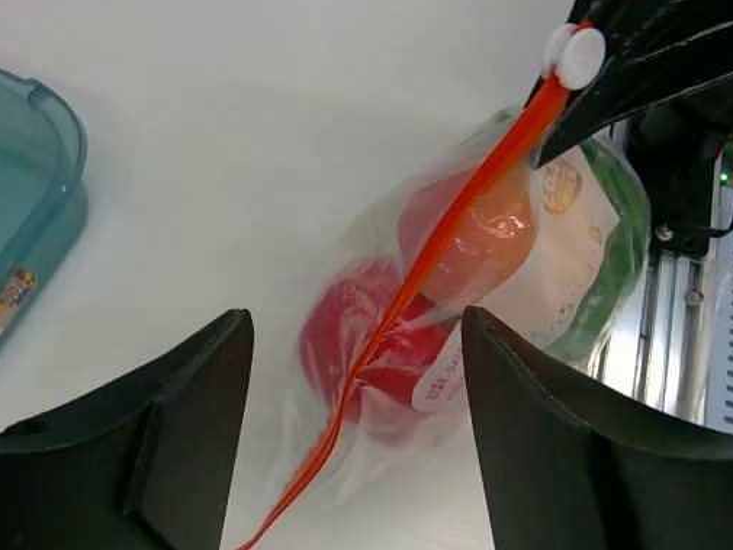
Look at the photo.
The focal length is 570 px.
<question>Along the viewing direction, how far away is point (392, 515)?</question>
<answer>about 0.378m</answer>
<question>How far back from the lens is point (611, 251)?</question>
<answer>about 0.222m</answer>
<question>Distance of point (566, 470) relative to point (611, 251)?</question>
<answer>about 0.168m</answer>
<question>I want the depth gap: how far behind point (174, 334) is point (378, 118)?</question>
<answer>about 0.067m</answer>
<question>depth check: point (635, 83) vs point (566, 470), which is farther</question>
<answer>point (635, 83)</answer>
<question>Say the depth of point (407, 312).</question>
<answer>about 0.200m</answer>
